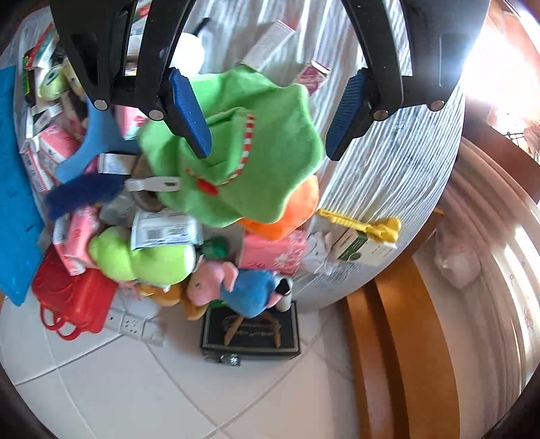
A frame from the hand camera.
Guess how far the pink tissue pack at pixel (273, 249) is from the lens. about 35.9 centimeters
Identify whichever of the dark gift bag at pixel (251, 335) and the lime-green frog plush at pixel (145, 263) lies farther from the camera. the dark gift bag
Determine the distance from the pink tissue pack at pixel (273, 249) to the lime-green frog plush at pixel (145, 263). about 22.1 centimeters
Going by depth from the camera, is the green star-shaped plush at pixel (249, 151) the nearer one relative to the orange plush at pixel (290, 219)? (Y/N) Y
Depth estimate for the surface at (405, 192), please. about 34.9 centimeters
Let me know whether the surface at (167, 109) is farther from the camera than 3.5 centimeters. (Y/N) Y
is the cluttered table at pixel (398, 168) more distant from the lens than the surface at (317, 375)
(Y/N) N
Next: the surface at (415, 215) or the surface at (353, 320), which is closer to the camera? the surface at (415, 215)
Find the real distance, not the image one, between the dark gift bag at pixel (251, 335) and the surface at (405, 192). about 51.0 centimeters
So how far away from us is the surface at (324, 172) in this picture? about 31.9 centimeters
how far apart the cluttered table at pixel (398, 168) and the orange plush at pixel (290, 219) about 22.4 centimeters
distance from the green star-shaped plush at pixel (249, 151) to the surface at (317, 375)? about 69.2 centimeters
